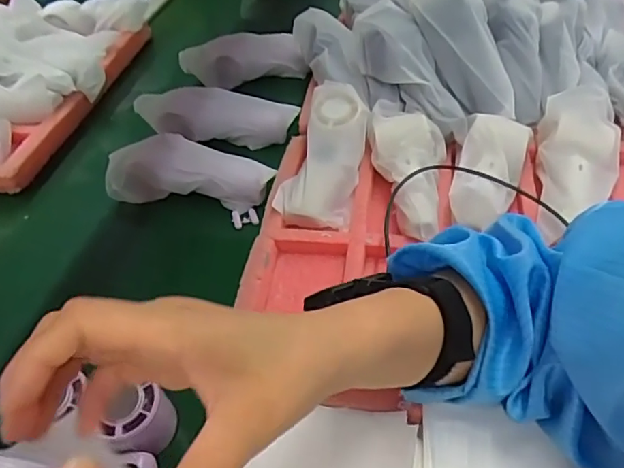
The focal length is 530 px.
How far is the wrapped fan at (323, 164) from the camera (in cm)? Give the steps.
Opposite edges: (338, 82), (307, 227)
Physical size ≈ 15.8 cm
Size in the image = sqrt((338 - 307)^2 + (227 - 82)^2) = 148 px
Distance from the camera = focal length * physical size / size in the image = 530 * 15.8 / 148 = 56.6 cm
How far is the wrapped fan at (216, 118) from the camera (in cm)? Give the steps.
Opposite edges: (133, 104), (288, 127)
Physical size ≈ 19.7 cm
Size in the image = sqrt((288 - 133)^2 + (127 - 104)^2) = 157 px
Distance from the camera = focal length * physical size / size in the image = 530 * 19.7 / 157 = 66.5 cm
